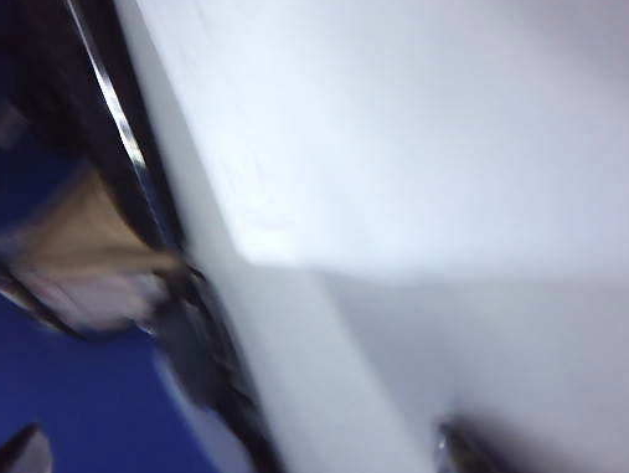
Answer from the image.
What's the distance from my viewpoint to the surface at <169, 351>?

Close to 20.6 inches.

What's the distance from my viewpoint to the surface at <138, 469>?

Close to 21.4 inches.

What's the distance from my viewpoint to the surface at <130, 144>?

Close to 13.8 inches.

